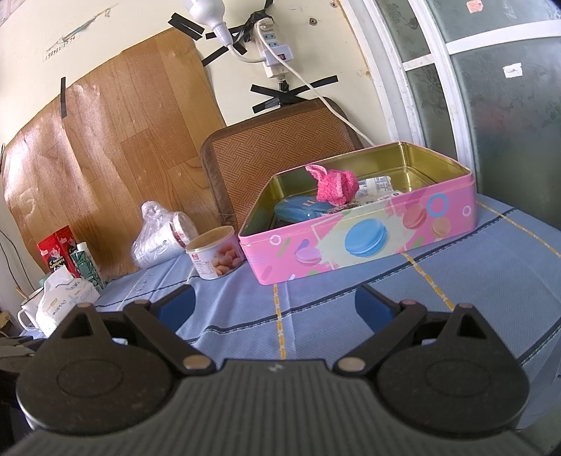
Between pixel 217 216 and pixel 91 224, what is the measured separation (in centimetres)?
37.1

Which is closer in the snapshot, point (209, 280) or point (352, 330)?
point (352, 330)

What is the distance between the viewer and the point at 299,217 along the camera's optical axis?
0.394 meters

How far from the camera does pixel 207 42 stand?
505 millimetres

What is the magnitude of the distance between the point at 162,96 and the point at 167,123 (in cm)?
6.8

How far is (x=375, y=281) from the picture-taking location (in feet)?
0.817

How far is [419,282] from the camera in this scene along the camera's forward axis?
0.721ft

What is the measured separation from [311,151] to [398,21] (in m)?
0.397

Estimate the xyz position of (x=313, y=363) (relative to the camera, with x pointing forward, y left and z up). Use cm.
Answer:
(5.8, -1.0, -3.4)

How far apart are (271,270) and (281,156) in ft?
1.103

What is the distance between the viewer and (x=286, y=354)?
0.206m

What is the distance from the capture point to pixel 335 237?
0.903 ft

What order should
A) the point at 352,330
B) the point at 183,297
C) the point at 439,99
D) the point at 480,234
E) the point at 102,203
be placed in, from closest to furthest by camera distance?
the point at 183,297 < the point at 352,330 < the point at 480,234 < the point at 439,99 < the point at 102,203

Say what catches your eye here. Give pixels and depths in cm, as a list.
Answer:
- pink tin (368, 239): 26.9 cm
- pink knitted toy (334, 187): 33.1 cm
- tissue pack (65, 298): 38.7 cm
- blue soft pouch (301, 210): 38.9 cm
- round snack can (215, 257): 37.3 cm

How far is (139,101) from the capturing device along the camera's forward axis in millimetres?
519

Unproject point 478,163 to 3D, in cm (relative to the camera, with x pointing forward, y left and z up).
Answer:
(37.4, -39.0, 11.8)

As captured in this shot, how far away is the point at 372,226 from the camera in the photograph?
26.3 centimetres

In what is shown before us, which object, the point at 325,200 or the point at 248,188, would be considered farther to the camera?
the point at 248,188
